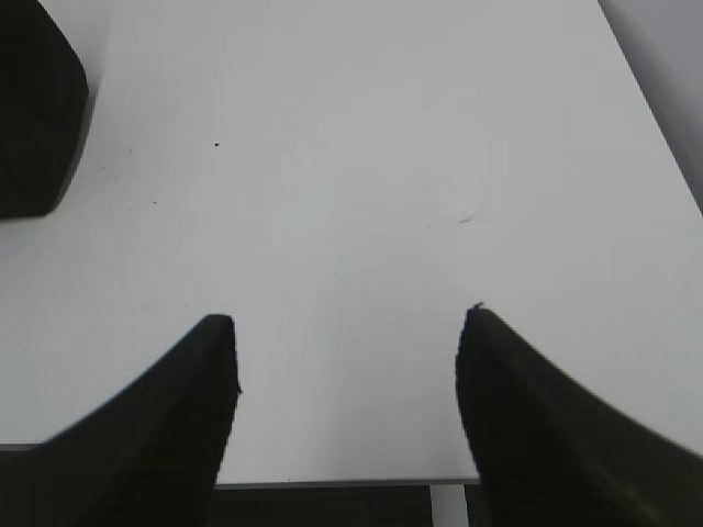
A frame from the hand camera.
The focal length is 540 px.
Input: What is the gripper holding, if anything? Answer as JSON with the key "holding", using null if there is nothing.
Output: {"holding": null}
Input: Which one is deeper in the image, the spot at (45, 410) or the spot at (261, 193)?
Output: the spot at (261, 193)
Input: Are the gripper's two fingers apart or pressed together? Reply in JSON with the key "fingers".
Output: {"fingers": "apart"}
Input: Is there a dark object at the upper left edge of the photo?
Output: Yes, there is.
